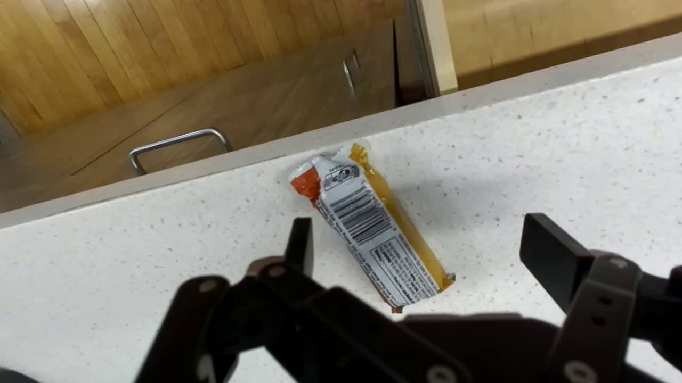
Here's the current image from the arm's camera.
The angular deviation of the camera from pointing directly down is 31°.
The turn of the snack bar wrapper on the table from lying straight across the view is 57°.
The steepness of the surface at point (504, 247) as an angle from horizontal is 0°.
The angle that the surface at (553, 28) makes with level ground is 1°.
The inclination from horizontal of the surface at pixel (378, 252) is 12°.
